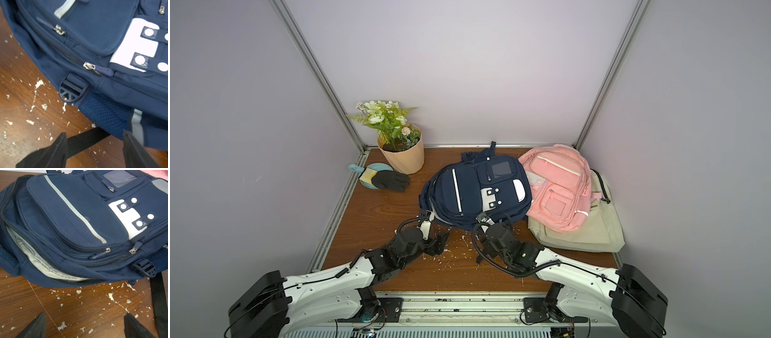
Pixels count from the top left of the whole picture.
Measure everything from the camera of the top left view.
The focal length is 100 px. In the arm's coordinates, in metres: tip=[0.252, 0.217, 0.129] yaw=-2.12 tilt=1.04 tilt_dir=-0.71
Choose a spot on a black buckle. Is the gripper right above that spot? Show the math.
Black buckle: at (73, 88)
Where the gripper would land: (73, 141)
Gap right in the image ≈ -0.016 m
Gap up in the image ≈ 0.061 m
Image right, in the arm's axes = (cos(yaw), sin(yaw)) = (cos(-2.12), sin(-2.12)) = (-0.522, -0.853)
Image up, in the arm's axes = (-sin(yaw), cos(yaw)) = (0.853, -0.522)
Move = gap right × image right + gap up × image up = -0.016 × (-0.522, -0.853) + 0.061 × (0.853, -0.522) = (0.060, -0.018) m
New position = tip + move = (0.252, 0.217) + (0.060, -0.018) = (0.312, 0.199) m
Distance to move = √(0.060² + (-0.018)²) = 0.063 m
Lined up (within 0.02 m)? 0.063 ≥ 0.02, so no
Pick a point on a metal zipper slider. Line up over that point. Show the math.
Metal zipper slider: at (88, 65)
Where the gripper would land: (73, 141)
Gap right in the image ≈ 0.001 m
Gap up in the image ≈ 0.087 m
Image right, in the arm's axes = (cos(yaw), sin(yaw)) = (cos(-2.12), sin(-2.12)) = (-0.522, -0.853)
Image up, in the arm's axes = (-sin(yaw), cos(yaw)) = (0.853, -0.522)
Move = gap right × image right + gap up × image up = 0.001 × (-0.522, -0.853) + 0.087 × (0.853, -0.522) = (0.074, -0.046) m
New position = tip + move = (0.252, 0.217) + (0.074, -0.046) = (0.326, 0.171) m
Distance to move = √(0.074² + (-0.046)²) = 0.087 m
Lined up before the move (within 0.02 m)? 0.087 ≥ 0.02, so no
